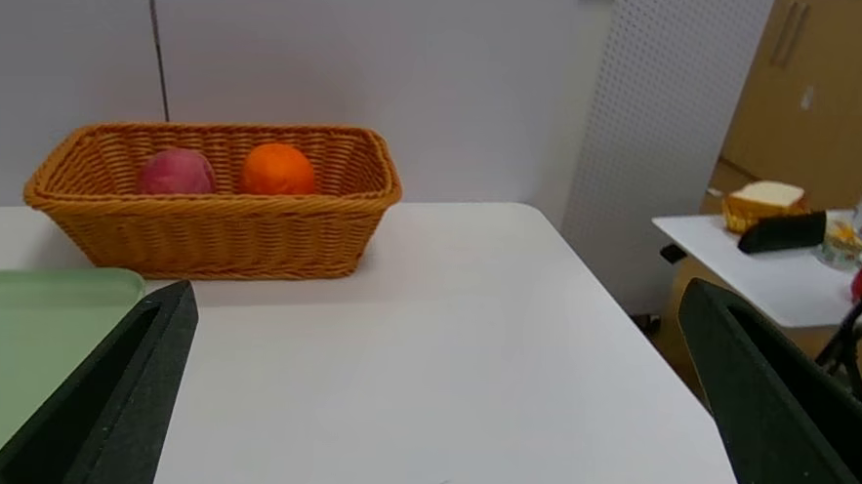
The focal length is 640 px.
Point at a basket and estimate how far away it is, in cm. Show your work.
Location: (225, 233)
Edge pixels: (25, 201), (397, 201)
Span in pixels = 397 − 25 = 372 px
True span ≈ 27.2 cm
Depth = focal length × true span ÷ span in pixels = 640 × 27.2 ÷ 372 = 46.8 cm
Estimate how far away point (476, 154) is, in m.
0.692
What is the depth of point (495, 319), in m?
0.523
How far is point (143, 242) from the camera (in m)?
0.505
